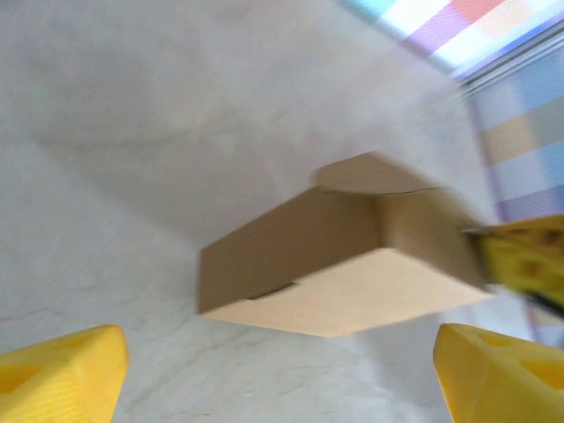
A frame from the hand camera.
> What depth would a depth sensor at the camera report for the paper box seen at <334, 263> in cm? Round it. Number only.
17
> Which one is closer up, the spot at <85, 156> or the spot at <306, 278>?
spot at <306, 278>
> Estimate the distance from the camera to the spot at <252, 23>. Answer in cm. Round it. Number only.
42
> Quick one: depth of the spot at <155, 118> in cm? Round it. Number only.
30
